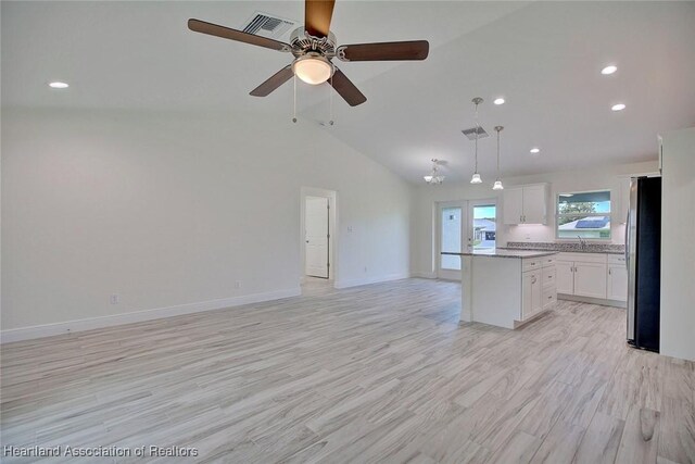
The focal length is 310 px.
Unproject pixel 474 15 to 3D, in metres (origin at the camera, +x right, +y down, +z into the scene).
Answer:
(1.17, -2.00, 2.90)

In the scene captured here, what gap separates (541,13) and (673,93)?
222cm

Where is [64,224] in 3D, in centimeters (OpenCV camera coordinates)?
(-344, -9, 381)

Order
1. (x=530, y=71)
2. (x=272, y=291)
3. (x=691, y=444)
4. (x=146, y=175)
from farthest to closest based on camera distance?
(x=272, y=291)
(x=146, y=175)
(x=530, y=71)
(x=691, y=444)

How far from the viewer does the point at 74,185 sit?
386 centimetres

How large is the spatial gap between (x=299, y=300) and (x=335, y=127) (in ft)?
11.2

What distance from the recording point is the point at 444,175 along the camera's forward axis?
24.0ft

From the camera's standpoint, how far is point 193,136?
479 cm

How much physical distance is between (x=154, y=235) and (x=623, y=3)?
5.74 meters

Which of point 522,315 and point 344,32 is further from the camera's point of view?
point 522,315

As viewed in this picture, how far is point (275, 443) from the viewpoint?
1.82 metres

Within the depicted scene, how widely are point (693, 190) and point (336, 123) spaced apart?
492 centimetres

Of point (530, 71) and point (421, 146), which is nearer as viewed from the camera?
point (530, 71)

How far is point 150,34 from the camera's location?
268 cm

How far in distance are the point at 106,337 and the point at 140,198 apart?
5.98 feet

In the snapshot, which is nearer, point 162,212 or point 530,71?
point 530,71

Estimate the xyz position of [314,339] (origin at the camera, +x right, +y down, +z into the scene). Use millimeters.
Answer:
(-377, 1222, 3566)

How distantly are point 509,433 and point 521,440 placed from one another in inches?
3.1

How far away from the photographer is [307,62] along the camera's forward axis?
1924 mm

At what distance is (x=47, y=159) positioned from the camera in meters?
3.70

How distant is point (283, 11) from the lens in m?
2.61

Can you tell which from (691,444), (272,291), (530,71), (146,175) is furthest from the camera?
(272,291)

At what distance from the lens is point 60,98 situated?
11.4ft
